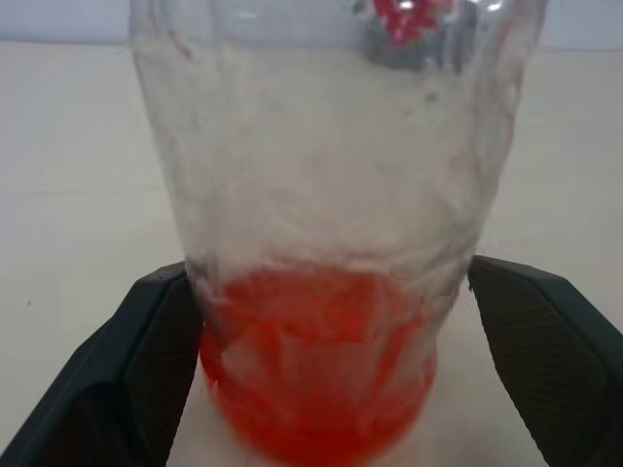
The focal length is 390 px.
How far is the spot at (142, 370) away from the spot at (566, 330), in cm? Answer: 7.1cm.
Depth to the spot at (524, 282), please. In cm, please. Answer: 7.6cm.
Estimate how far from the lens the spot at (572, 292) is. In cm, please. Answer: 7.1cm.
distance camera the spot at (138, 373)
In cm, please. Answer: 6.1cm.
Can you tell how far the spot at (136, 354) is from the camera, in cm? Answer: 6.1cm.
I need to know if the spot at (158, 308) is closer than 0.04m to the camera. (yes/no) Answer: No.
